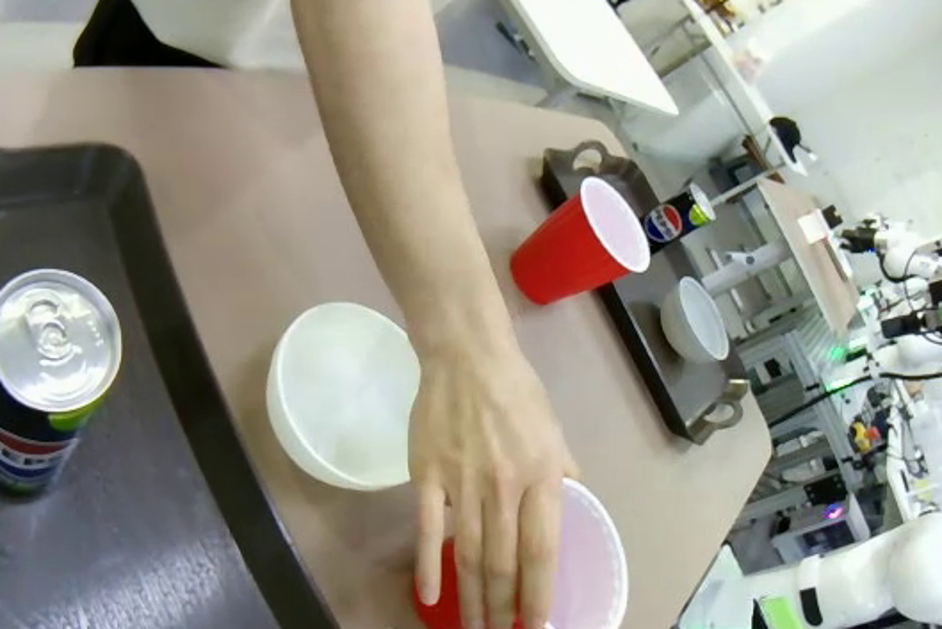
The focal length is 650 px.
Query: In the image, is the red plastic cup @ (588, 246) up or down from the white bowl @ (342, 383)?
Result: up
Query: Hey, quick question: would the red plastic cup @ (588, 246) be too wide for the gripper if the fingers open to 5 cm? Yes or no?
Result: yes
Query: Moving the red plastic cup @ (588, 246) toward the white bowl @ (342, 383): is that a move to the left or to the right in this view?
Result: left
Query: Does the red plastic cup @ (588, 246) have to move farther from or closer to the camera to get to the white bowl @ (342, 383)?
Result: closer
